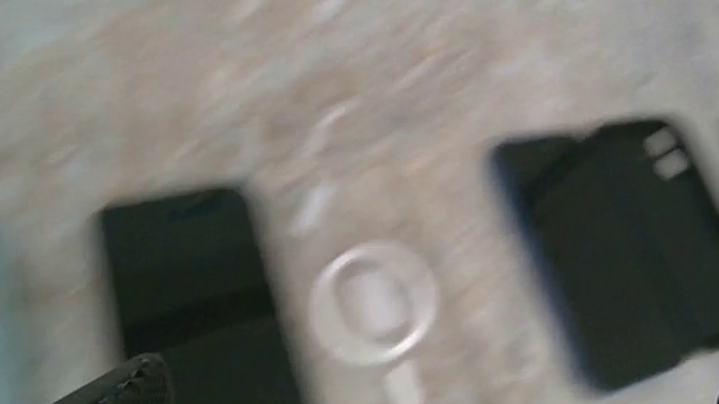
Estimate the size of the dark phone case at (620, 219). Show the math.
Actual size ~ 13.8 cm
Edges: (586, 138), (680, 358)
Size in pixels = sqrt((680 - 586)**2 + (358 - 138)**2) = 239 px
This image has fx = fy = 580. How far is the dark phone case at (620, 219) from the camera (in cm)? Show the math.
Distance from the camera = focal length * actual size / size in pixels = 580 * 13.8 / 239 = 33.5 cm
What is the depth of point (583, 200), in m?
0.332
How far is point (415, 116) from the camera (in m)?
0.335
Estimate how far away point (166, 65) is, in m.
0.301
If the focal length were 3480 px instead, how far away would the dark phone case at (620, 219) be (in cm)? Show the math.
Distance from the camera = focal length * actual size / size in pixels = 3480 * 13.8 / 239 = 200.9 cm
